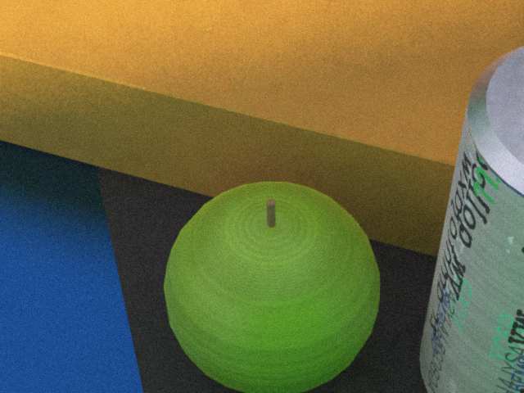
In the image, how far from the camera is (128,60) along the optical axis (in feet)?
1.198

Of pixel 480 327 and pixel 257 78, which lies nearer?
pixel 480 327

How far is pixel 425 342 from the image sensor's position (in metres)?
0.319

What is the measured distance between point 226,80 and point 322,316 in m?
0.107

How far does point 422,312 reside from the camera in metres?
0.351

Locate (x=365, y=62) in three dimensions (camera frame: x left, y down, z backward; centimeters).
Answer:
(-3.8, -4.9, -36.2)

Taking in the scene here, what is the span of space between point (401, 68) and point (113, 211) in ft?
0.403

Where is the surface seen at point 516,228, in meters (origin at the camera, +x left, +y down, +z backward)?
(-0.061, 0.008, -0.239)

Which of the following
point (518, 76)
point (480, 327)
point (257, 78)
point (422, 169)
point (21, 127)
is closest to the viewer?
point (518, 76)

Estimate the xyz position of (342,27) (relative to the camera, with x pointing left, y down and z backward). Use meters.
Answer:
(-0.031, -0.064, -0.376)

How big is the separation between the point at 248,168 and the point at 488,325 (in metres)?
0.126

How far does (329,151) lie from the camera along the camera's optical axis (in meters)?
0.345

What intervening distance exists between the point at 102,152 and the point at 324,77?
9.6 centimetres

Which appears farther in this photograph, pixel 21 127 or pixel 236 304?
pixel 21 127

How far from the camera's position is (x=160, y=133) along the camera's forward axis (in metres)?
0.370

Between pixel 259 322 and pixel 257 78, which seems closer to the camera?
pixel 259 322

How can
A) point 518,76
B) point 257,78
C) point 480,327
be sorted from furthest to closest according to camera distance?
point 257,78 > point 480,327 > point 518,76

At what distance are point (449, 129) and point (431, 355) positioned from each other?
79mm

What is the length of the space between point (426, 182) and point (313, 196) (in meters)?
0.051

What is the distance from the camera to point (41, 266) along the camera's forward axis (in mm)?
367

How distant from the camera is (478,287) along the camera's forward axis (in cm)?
26.5

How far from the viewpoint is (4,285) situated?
362 millimetres

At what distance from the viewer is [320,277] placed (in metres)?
0.289
